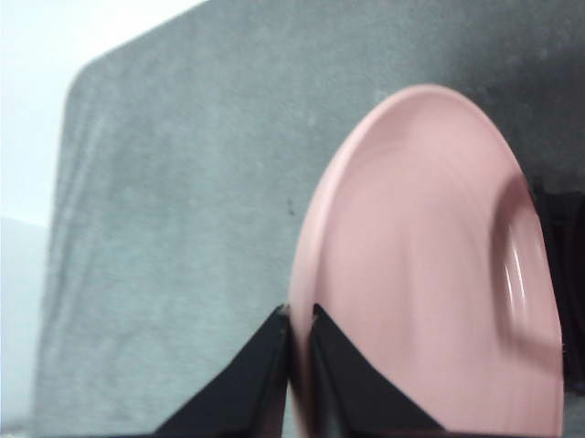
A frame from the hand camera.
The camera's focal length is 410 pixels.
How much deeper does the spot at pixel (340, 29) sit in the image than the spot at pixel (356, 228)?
roughly 22.6 cm
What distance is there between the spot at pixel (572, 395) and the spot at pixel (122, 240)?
roughly 44.4 cm
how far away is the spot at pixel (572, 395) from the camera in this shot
roughly 25.1 cm
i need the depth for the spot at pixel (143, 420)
roughly 39.9 cm
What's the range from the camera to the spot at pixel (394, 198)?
roughly 20.1 cm
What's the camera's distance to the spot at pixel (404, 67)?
roughly 35.9 cm
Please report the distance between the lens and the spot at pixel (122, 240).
roughly 48.1 cm
